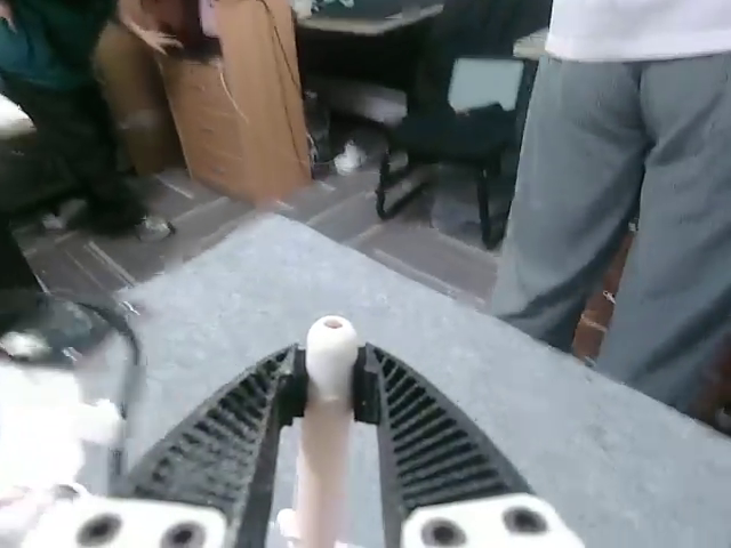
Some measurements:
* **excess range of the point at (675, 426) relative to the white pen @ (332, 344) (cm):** 30.5
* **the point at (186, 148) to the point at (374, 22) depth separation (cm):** 45.7
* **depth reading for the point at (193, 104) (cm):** 195.9
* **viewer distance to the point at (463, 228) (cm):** 181.4
